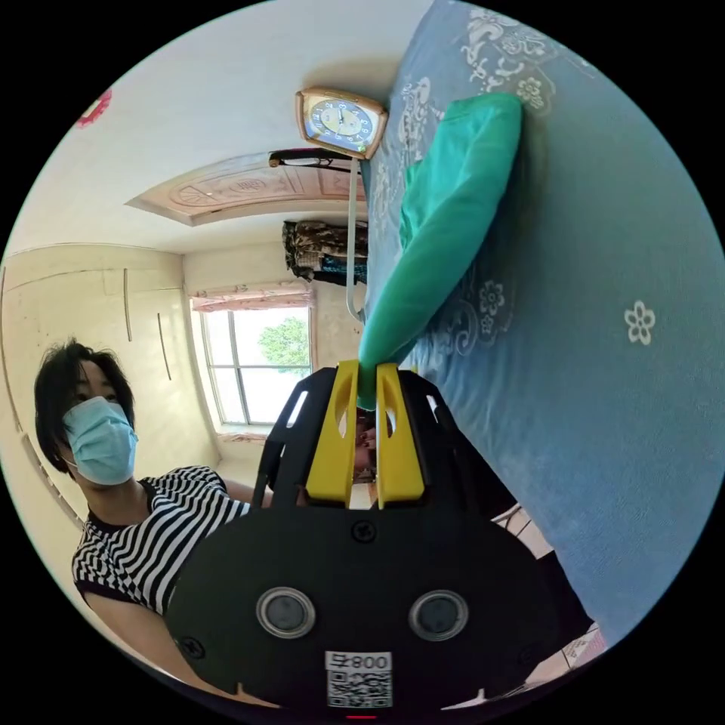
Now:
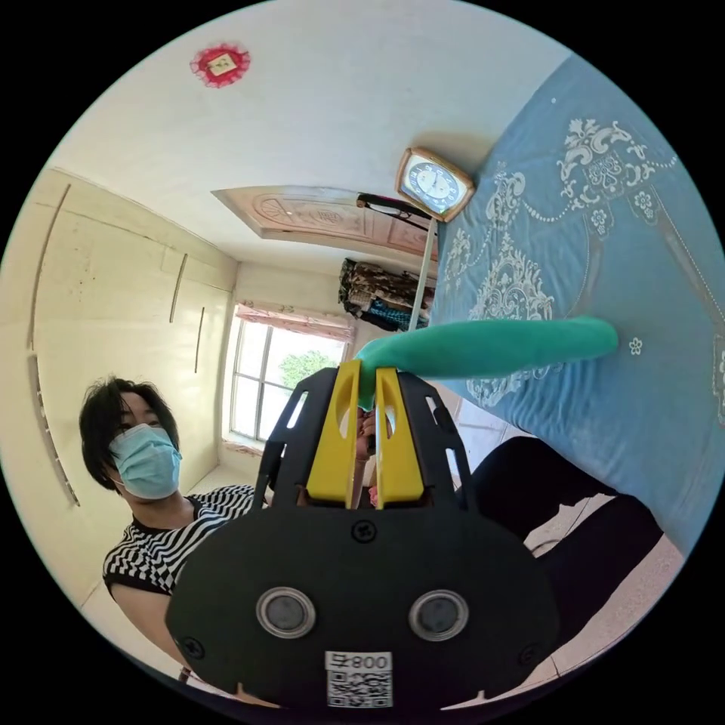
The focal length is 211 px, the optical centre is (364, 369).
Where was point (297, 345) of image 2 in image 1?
[264, 319]
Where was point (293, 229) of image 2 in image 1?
[221, 208]
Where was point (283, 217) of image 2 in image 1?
[205, 199]
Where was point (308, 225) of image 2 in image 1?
[234, 199]
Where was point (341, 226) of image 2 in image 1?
[268, 190]
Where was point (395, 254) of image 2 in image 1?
[334, 205]
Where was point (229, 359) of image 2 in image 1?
[200, 355]
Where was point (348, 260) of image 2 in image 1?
[287, 223]
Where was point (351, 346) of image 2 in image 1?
[314, 310]
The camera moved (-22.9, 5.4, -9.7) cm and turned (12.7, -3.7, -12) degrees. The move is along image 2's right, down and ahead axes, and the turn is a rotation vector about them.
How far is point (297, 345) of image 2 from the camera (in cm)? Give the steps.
Match in image 1: (264, 319)
Lens distortion: too large to triangulate
Depth ~ 370.7 cm
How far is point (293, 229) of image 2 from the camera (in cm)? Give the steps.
Match in image 1: (221, 208)
Lens distortion: too large to triangulate
Depth ~ 217.0 cm
